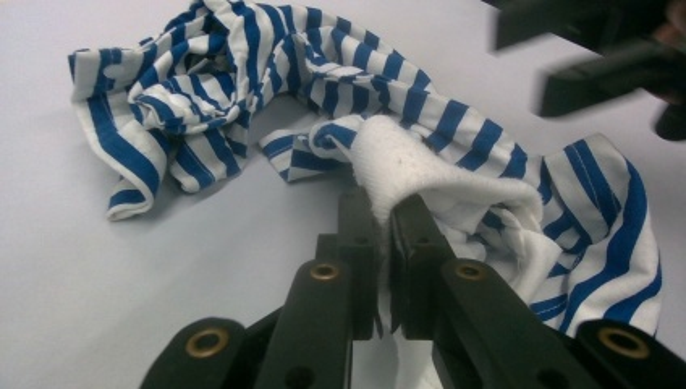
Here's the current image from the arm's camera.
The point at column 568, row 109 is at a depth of 14.6 cm.
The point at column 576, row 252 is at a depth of 19.1 cm.
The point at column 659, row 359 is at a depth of 5.2 cm.
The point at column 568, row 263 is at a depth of 18.7 cm.
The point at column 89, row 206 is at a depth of 15.9 cm.
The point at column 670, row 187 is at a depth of 26.3 cm.
